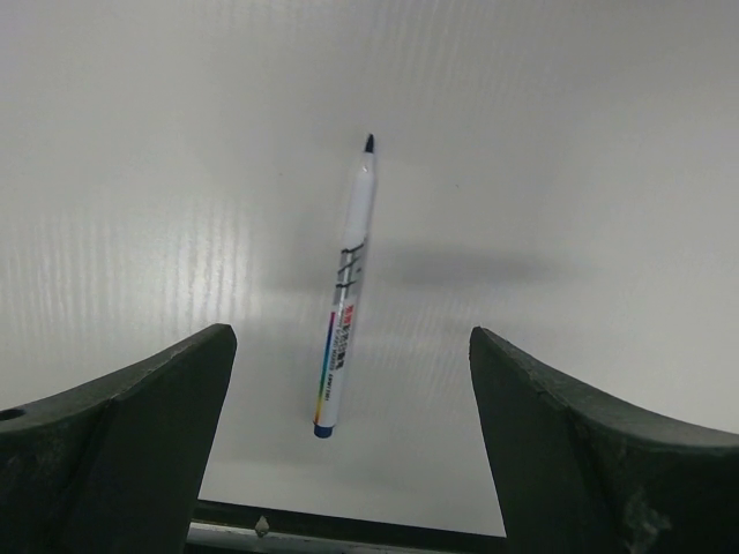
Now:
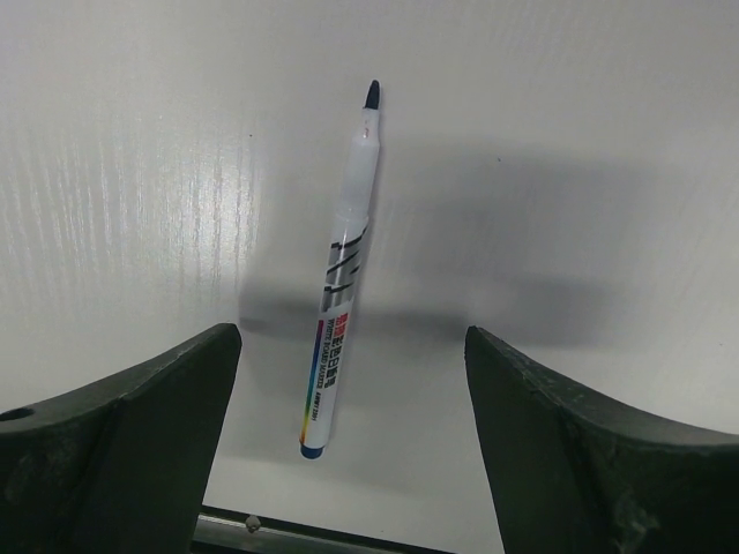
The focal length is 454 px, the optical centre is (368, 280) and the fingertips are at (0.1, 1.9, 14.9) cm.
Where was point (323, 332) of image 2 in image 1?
[335, 321]
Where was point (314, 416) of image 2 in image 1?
[327, 396]
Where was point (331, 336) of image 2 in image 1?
[341, 324]
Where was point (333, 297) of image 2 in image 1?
[342, 291]
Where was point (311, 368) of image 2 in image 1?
[324, 354]
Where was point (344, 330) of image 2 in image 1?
[351, 320]
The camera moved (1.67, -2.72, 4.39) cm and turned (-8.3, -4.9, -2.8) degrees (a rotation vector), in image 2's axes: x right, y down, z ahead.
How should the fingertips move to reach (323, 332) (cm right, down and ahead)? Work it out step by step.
In image 1: (335, 321)
Lens distortion: small
Without the rotation = (335, 321) rotated by (8.3, 4.9, 2.8) degrees = (374, 254)
Shift in y = 254 − 332 = -78 px
Pixels from centre = 254 − 280 = -26 px
Depth = (focal length × move down − pixels from centre × move ahead) ÷ shift = (454 × (-2.72) − (-26) × 4.39) ÷ (-78) = (-1234.88 − (-114.14)) ÷ (-78) = -1120.74 ÷ (-78) = 14.4 cm
Right of the camera = (x − centre x) × depth ÷ focal length = (323 − 368) × 14.4 ÷ 454 = -1.4 cm
Down from the camera = (y − centre y) × depth ÷ focal length = (332 − 280) × 14.4 ÷ 454 = 1.6 cm
Offset = (right, down, depth) − fingertips = (-1.4, 1.6, 14.4) − (0.1, 1.9, 14.9) = (-1.5, -0.3, -0.5) cm
Between the fingers? yes
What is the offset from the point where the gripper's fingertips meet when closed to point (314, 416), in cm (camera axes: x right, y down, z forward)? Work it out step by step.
In image 1: (327, 396)
Lens distortion: small
Without the rotation = (327, 396) rotated by (8.3, 4.9, 2.8) degrees = (363, 326)
Shift in y = 326 − 416 = -90 px
Pixels from centre = 326 − 280 = 46 px
Depth = (focal length × move down − pixels from centre × move ahead) ÷ shift = (454 × (-2.72) − 46 × 4.39) ÷ (-90) = (-1234.88 − 201.94) ÷ (-90) = -1436.82 ÷ (-90) = 16.0 cm
Right of the camera = (x − centre x) × depth ÷ focal length = (314 − 368) × 16.0 ÷ 454 = -1.9 cm
Down from the camera = (y − centre y) × depth ÷ focal length = (416 − 280) × 16.0 ÷ 454 = 4.8 cm
Offset = (right, down, depth) − fingertips = (-1.9, 4.8, 16.0) − (0.1, 1.9, 14.9) = (-2.0, 2.9, 1.1) cm
Between the fingers? no
